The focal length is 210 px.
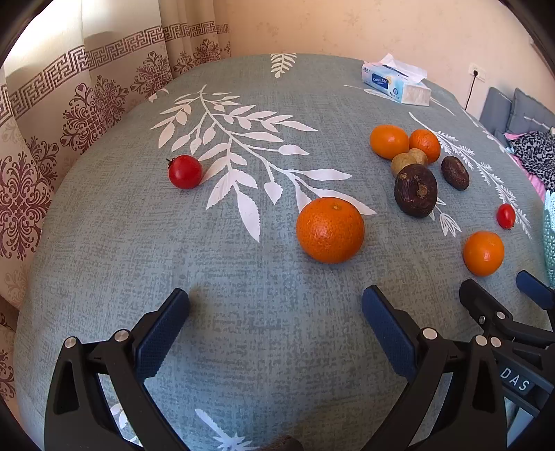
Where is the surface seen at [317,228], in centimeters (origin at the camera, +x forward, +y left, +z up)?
(10.8, -2.1, 0.1)

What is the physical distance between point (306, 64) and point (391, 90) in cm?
20.2

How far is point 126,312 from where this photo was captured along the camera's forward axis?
0.326 ft

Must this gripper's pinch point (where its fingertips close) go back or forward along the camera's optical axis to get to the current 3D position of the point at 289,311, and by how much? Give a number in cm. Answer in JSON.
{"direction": "back", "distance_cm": 2.4}

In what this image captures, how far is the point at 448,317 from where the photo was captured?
93 mm

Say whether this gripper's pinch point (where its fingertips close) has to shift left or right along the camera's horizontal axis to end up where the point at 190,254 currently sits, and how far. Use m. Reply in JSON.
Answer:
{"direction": "left", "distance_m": 0.053}

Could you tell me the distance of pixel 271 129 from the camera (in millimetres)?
216

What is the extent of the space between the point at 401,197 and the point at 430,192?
0.087 ft

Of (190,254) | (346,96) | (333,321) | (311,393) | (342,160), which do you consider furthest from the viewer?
(346,96)

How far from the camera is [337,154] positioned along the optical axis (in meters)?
0.188

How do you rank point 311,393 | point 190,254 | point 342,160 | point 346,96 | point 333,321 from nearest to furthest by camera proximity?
point 311,393, point 333,321, point 190,254, point 342,160, point 346,96

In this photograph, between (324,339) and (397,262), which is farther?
(397,262)

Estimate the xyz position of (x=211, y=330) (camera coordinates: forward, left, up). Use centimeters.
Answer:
(10.0, 3.4, -5.3)

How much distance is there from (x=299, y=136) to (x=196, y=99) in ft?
0.636

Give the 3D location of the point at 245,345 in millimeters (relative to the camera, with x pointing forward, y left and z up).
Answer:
(96, 15, -58)

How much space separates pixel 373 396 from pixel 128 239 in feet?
0.610

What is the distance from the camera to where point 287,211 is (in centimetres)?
14.8

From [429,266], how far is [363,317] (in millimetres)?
64

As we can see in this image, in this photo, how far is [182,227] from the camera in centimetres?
14.0

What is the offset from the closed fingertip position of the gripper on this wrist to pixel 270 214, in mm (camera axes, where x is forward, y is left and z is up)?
(17, 3, 45)

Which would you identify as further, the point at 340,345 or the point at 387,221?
the point at 387,221

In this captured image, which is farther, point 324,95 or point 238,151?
point 324,95

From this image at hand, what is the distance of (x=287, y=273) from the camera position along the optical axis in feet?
0.392

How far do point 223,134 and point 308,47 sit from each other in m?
1.008

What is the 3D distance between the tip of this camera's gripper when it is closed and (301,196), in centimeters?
6.7

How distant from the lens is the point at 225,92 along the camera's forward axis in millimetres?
293

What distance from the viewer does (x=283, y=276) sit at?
0.119 metres
